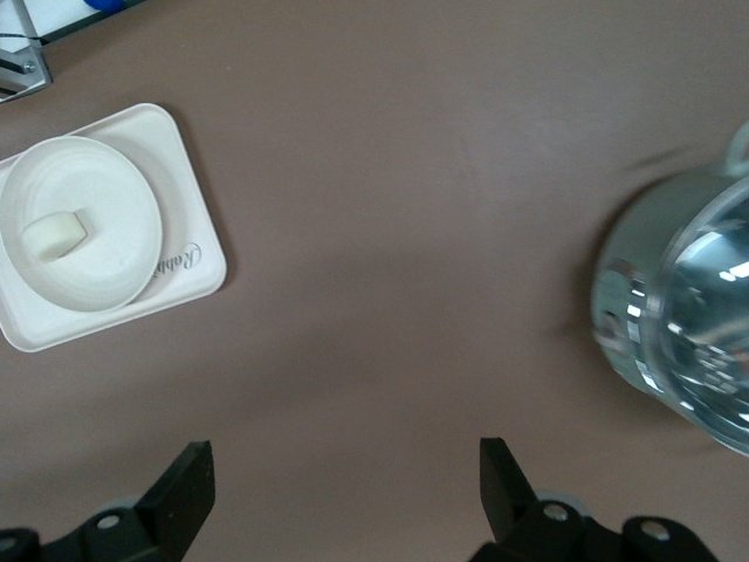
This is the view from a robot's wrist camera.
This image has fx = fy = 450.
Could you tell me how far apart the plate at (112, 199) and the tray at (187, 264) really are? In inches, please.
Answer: Approximately 4.5 inches
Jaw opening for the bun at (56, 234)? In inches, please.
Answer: Approximately 1.9 inches
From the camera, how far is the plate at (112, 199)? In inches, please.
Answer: Approximately 20.3 inches
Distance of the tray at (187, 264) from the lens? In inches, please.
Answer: Approximately 20.4 inches
